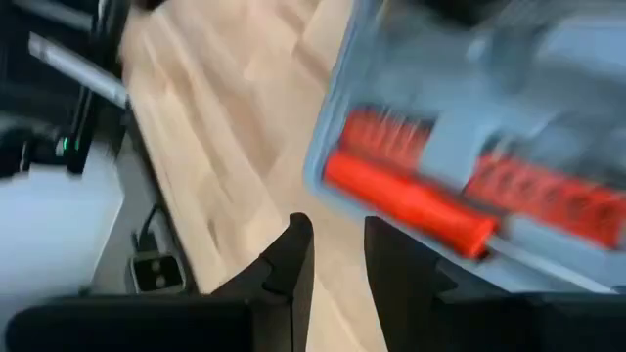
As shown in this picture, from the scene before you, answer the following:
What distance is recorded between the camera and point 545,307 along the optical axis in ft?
0.12

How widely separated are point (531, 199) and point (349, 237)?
102 mm

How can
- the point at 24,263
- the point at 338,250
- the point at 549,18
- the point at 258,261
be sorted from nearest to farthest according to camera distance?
1. the point at 258,261
2. the point at 549,18
3. the point at 338,250
4. the point at 24,263

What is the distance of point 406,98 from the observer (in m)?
0.15

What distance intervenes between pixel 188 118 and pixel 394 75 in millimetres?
256

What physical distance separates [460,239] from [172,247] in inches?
11.91

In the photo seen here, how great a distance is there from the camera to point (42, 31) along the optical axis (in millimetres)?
465

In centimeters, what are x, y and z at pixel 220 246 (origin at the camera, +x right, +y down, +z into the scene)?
(-8.3, 6.3, 28.7)

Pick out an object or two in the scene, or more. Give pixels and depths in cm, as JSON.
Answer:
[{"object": "red-handled screwdriver", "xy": [411, 199], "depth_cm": 13.4}]

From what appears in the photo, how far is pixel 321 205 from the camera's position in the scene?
0.21 m

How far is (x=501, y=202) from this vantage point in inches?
4.60

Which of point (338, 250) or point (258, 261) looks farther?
point (338, 250)

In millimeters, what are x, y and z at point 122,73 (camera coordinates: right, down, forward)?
(-305, -166, 507)

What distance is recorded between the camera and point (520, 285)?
0.350 feet

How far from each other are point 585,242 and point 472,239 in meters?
0.03

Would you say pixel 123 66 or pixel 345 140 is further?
pixel 123 66

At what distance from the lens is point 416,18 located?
0.15m

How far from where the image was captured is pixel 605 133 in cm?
10.8
